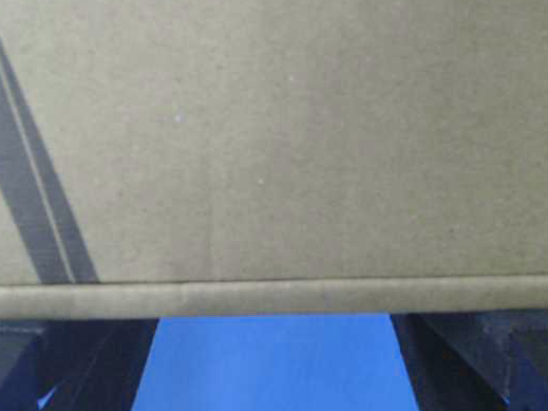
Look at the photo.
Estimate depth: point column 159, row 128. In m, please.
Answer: 0.083 meters.
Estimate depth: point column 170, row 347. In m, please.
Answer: 0.278 meters.
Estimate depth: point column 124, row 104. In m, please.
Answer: 0.082 meters.
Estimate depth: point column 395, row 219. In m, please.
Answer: 0.090 meters.
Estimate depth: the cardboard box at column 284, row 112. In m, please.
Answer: 0.082 meters.
